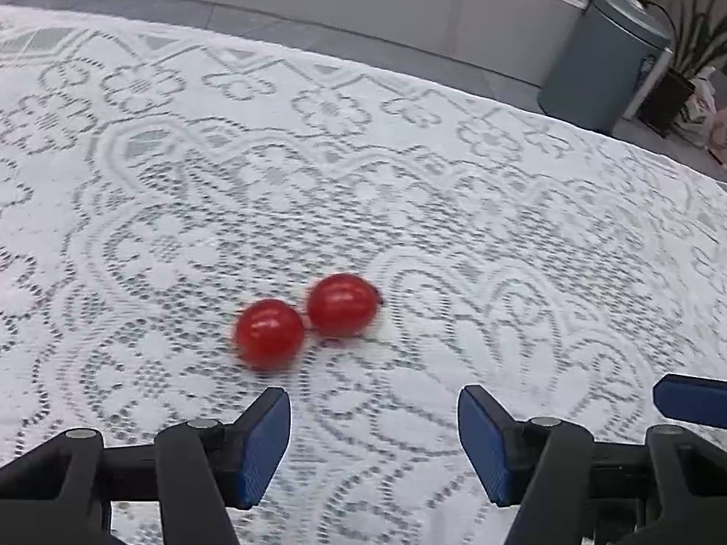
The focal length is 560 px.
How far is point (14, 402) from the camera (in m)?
0.192
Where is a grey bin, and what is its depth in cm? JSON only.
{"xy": [617, 40], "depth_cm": 131.0}
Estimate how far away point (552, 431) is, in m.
0.098
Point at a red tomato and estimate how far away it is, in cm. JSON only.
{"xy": [342, 304], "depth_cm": 25.9}
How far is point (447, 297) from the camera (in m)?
0.313
